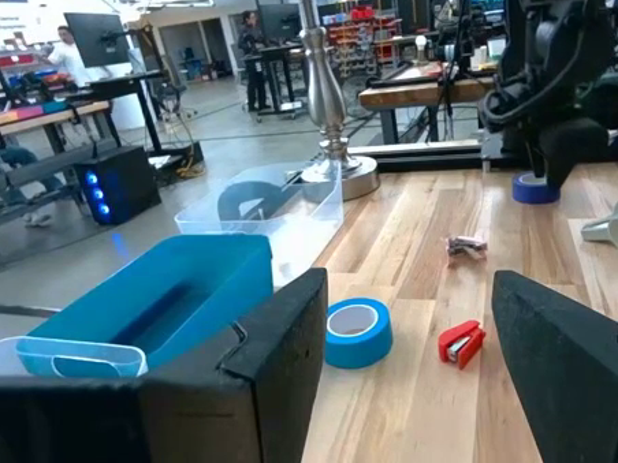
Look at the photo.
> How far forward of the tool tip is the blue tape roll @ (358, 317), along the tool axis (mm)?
Close to 232 mm.
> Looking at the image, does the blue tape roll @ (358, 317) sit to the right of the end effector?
no
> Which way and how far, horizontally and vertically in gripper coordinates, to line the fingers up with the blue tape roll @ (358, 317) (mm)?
Move 23 mm to the left and 151 mm down.
